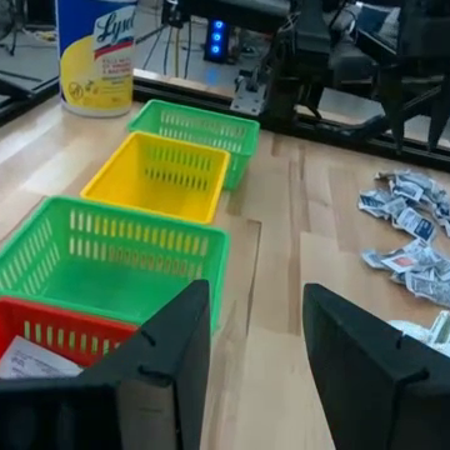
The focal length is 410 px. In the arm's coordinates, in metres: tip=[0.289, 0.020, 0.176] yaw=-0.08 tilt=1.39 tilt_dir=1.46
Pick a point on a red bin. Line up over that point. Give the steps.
Red bin: pixel (10, 350)
Going straight down, the gripper lands: below the picture
Error right in the picture ~ -0.117 m
Error up in the picture ~ 0.085 m
Picture right, in the arm's axes = (cos(yaw), sin(yaw)) = (cos(-0.08), sin(-0.08)) = (0.997, -0.080)
Picture up, in the arm's axes = (-sin(yaw), cos(yaw)) = (0.080, 0.997)
Move = error right * picture right + error up * picture up = -0.117 * (0.997, -0.080) + 0.085 * (0.080, 0.997) = (-0.110, 0.094) m
Target = tip + move = (0.289, 0.020) + (-0.110, 0.094) = (0.179, 0.114) m
Length of the move = sqrt((-0.110)**2 + 0.094**2) = 0.145 m
Already lined up (within 0.02 m)? 0.145 >= 0.02, so no
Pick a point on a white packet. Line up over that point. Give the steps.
White packet: pixel (31, 364)
Going straight down, the gripper lands: below the picture
Error right in the picture ~ -0.103 m
Error up in the picture ~ 0.081 m
Picture right, in the arm's axes = (cos(yaw), sin(yaw)) = (cos(-0.08), sin(-0.08)) = (0.997, -0.080)
Picture up, in the arm's axes = (-sin(yaw), cos(yaw)) = (0.080, 0.997)
Move = error right * picture right + error up * picture up = -0.103 * (0.997, -0.080) + 0.081 * (0.080, 0.997) = (-0.096, 0.089) m
Target = tip + move = (0.289, 0.020) + (-0.096, 0.089) = (0.193, 0.109) m
Length of the move = sqrt((-0.096)**2 + 0.089**2) = 0.131 m
Already lined up (within 0.02 m)? 0.131 >= 0.02, so no
